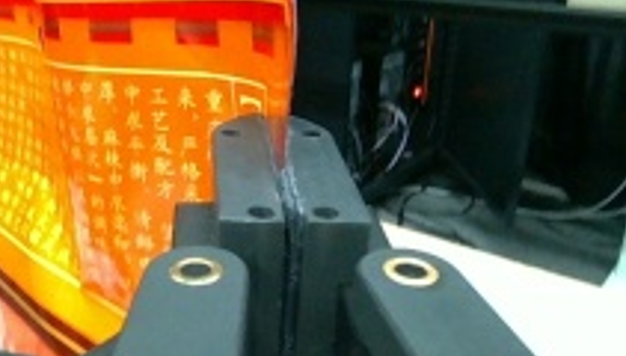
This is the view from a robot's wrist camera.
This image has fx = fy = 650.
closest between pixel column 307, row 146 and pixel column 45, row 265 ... pixel column 307, row 146
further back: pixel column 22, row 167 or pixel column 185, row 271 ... pixel column 22, row 167
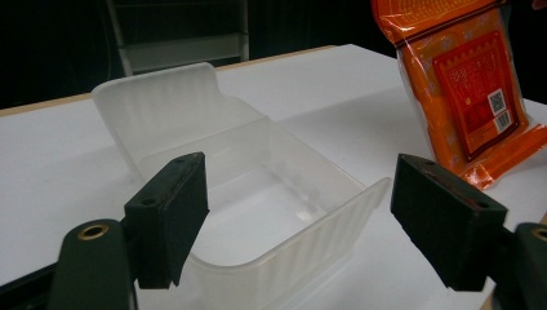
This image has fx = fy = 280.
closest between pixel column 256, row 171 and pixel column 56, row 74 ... pixel column 256, row 171
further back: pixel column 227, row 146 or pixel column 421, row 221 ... pixel column 227, row 146
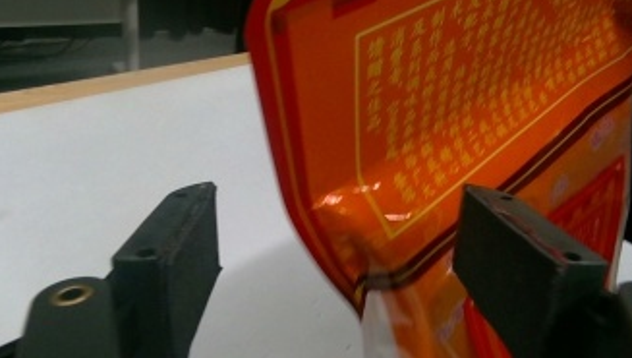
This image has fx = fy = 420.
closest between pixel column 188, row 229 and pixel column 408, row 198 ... pixel column 188, row 229
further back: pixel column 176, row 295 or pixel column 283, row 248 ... pixel column 283, row 248
